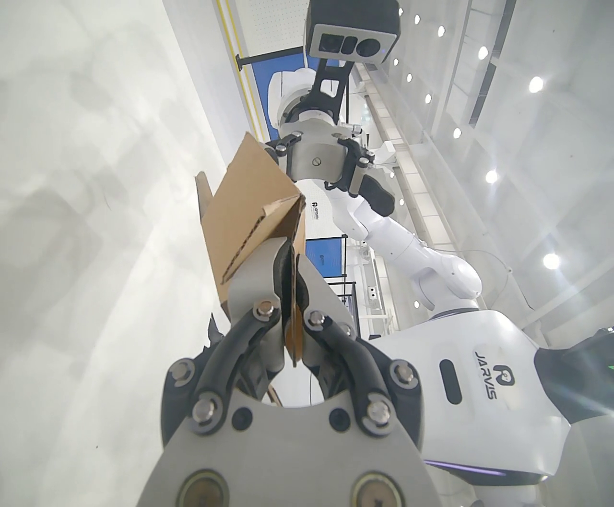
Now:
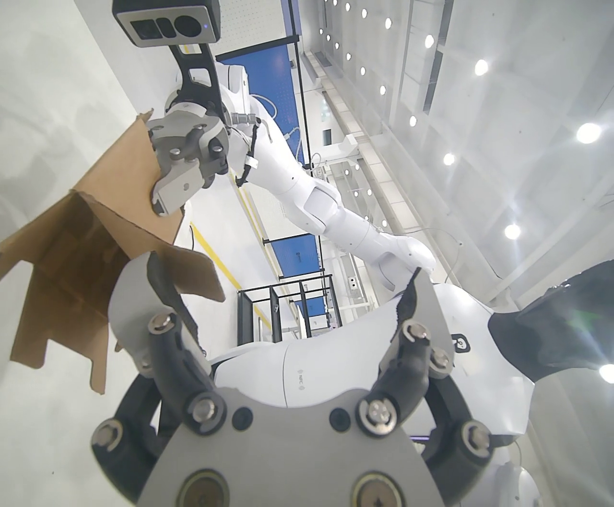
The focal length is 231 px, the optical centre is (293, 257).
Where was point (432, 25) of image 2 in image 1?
[488, 37]
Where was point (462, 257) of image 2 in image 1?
[494, 281]
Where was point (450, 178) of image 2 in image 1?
[490, 197]
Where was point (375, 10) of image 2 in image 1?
[429, 17]
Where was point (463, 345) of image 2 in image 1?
[508, 378]
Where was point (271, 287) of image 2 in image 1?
hidden
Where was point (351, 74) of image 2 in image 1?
[397, 80]
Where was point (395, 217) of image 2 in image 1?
[426, 231]
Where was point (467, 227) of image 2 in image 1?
[503, 250]
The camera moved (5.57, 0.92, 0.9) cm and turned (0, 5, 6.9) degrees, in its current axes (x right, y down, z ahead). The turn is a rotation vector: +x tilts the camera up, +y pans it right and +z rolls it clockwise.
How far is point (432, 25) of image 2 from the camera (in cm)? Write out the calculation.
In image 1: (488, 37)
Lens distortion: too large to triangulate
Estimated depth ≈ 346.6 cm
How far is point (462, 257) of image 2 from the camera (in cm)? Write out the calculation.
In image 1: (494, 281)
Lens distortion: too large to triangulate
Estimated depth ≈ 424.8 cm
